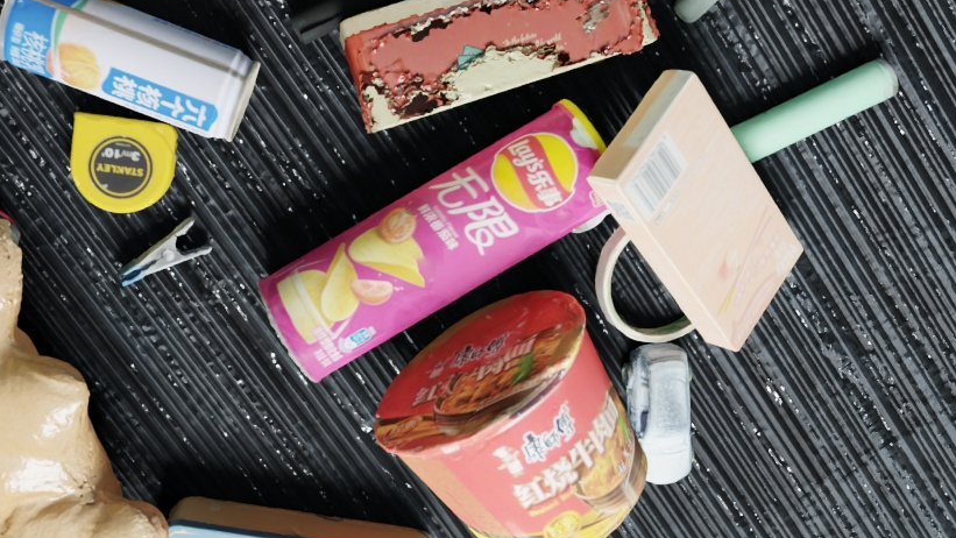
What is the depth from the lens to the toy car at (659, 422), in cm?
67.4
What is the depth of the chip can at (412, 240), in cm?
62.4
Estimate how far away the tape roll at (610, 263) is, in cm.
66.1
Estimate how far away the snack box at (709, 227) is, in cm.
62.2
